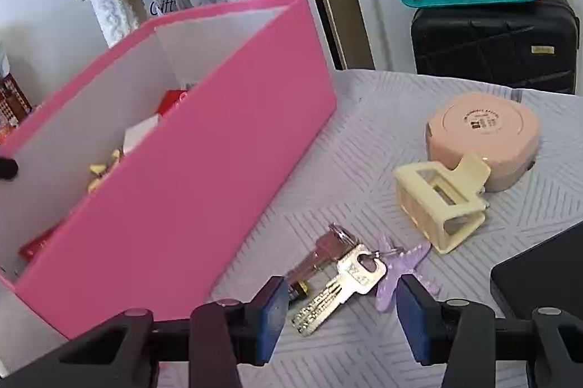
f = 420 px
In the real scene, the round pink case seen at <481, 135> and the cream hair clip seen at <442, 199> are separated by 7 centimetres, point to point.
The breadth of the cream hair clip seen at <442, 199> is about 5 centimetres.
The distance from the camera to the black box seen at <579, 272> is 19 centimetres.
